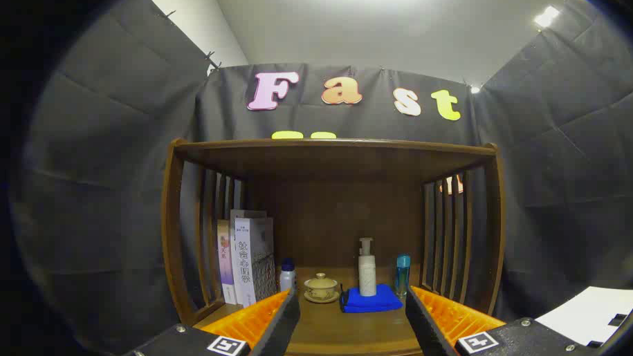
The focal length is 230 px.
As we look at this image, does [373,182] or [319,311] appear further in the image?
[373,182]

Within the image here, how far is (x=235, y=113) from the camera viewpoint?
120.2 centimetres

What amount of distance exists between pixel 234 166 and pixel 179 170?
14.1 centimetres

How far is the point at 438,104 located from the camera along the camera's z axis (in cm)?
119.0

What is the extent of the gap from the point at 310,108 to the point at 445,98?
84.8 cm

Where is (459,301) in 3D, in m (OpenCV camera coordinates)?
(0.281, 0.287, 0.325)

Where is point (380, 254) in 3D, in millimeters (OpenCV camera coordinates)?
(177, 250, 592)

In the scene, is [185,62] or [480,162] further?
[185,62]

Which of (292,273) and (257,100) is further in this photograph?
(257,100)

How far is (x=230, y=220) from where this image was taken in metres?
0.476

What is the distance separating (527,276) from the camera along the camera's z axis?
58.3 centimetres

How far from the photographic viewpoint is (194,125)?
1.135 meters

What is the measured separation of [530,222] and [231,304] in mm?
1205

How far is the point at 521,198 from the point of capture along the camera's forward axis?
0.742 metres

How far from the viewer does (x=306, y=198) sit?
0.646 metres

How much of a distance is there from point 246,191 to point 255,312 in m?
0.587

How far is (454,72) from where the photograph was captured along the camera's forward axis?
1800 millimetres
